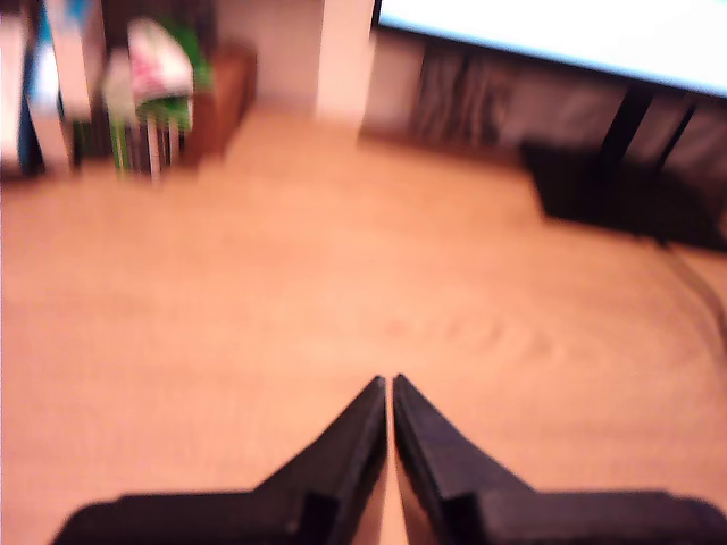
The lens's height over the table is 8.2 in.
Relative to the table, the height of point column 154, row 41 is 3.3 in.
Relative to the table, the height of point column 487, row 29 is 5.1 in.
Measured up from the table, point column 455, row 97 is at 1.6 in.
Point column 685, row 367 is 0.0 in above the table.
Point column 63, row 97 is 2.5 in above the table.
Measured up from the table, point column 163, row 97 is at 2.4 in.
